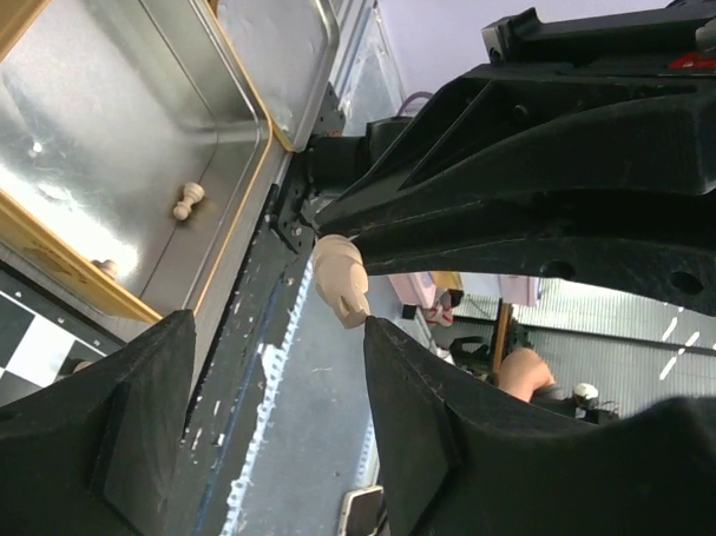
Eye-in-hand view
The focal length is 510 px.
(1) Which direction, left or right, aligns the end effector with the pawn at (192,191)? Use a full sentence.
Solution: The side of the gripper that the pawn at (192,191) is on is the left.
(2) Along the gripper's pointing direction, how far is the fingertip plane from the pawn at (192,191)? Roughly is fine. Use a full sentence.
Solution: Counting only the direction the gripper points, the pawn at (192,191) is ahead of the jaw tips by 20 cm.
